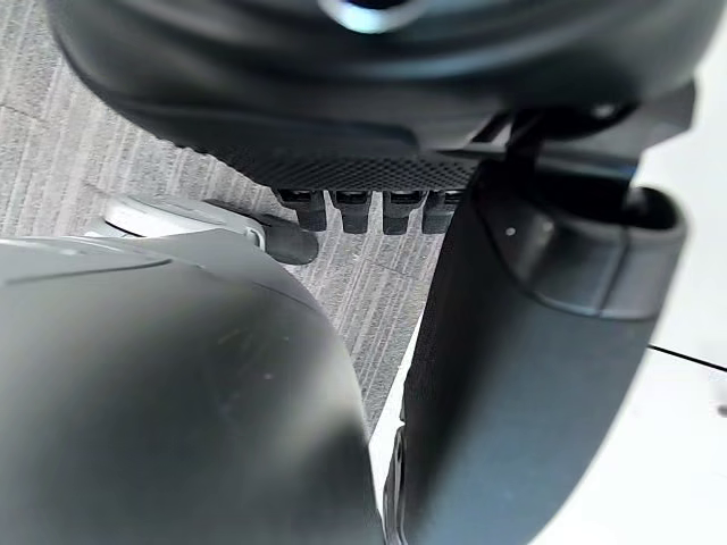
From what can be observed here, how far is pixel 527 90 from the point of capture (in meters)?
0.043

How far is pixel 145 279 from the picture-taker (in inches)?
2.53

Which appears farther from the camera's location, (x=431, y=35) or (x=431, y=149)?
(x=431, y=149)

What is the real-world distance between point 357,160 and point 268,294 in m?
0.036

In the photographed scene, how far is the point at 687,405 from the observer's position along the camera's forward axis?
265 mm

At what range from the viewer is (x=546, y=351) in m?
0.042

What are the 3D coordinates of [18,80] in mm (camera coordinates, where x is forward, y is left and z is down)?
(425, 477, -275)

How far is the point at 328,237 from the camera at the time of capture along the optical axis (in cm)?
57.1

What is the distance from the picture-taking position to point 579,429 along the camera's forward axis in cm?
4.7

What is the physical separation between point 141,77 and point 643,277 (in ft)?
0.220

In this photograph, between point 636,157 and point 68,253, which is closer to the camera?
point 636,157

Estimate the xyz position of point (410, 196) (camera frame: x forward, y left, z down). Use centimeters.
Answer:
(12.0, -1.1, -3.3)

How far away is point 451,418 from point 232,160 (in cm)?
6.5

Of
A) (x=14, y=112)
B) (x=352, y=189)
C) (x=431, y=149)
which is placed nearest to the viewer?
(x=431, y=149)

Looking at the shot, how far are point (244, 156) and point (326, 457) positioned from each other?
0.059 m

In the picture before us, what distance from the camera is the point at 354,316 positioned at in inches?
23.94

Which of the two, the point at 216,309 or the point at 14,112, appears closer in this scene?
the point at 216,309

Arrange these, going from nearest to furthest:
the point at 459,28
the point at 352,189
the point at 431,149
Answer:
the point at 459,28 → the point at 431,149 → the point at 352,189

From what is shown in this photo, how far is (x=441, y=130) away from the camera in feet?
0.169

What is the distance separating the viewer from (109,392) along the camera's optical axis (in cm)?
4.4

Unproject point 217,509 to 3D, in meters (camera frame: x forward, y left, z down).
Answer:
(0.043, 0.021, 0.028)

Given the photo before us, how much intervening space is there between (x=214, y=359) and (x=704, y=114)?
46.2 centimetres

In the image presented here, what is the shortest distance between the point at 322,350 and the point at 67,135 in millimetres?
606
